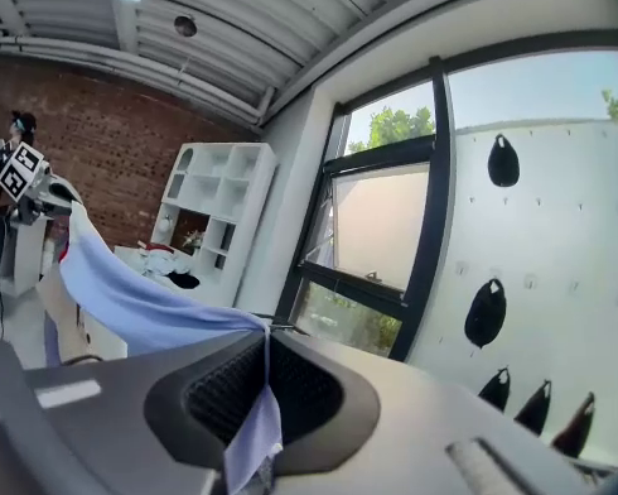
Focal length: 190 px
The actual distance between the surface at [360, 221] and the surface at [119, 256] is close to 194 centimetres.
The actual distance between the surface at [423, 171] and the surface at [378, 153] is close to 31 centimetres.
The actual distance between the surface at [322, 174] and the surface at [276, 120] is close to 113 centimetres.
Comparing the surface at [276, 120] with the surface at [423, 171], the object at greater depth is the surface at [276, 120].
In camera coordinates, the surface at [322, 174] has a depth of 152 centimetres.
